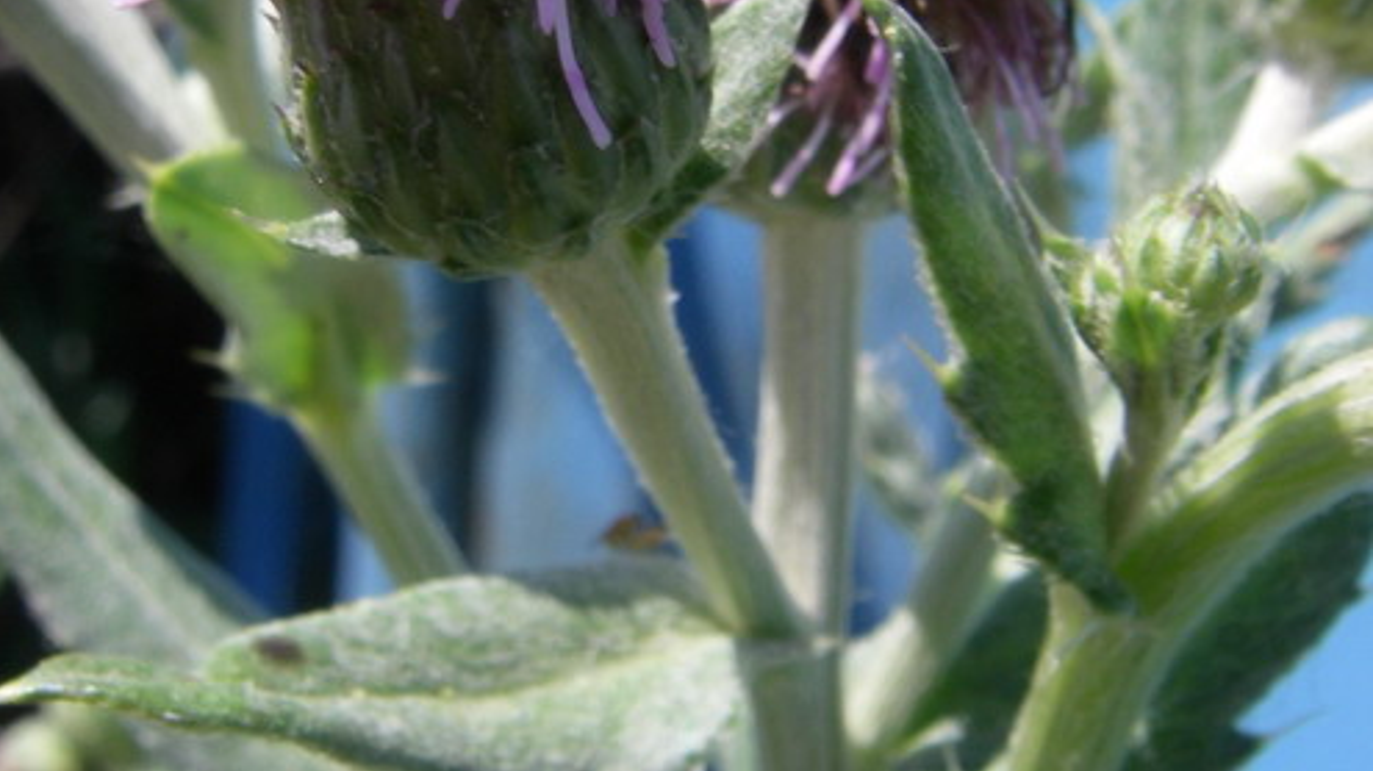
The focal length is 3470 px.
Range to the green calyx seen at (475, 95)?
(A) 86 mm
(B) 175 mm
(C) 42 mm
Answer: (A) 86 mm
